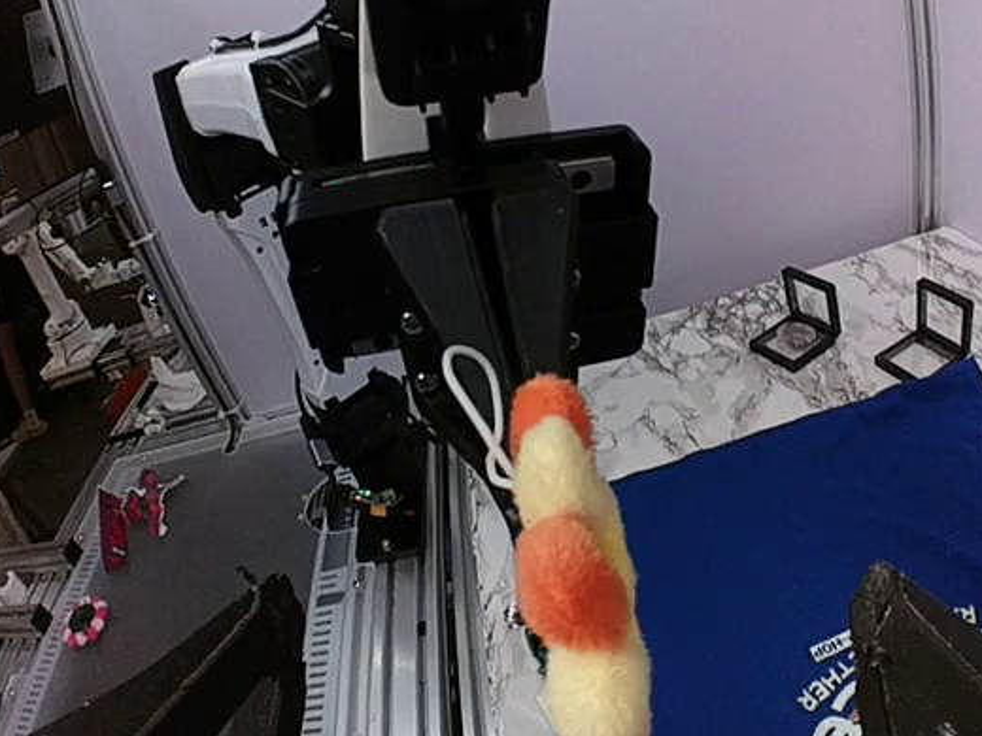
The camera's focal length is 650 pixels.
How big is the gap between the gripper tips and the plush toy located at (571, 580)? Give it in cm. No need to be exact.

About 4 centimetres from the plush toy located at (571, 580).

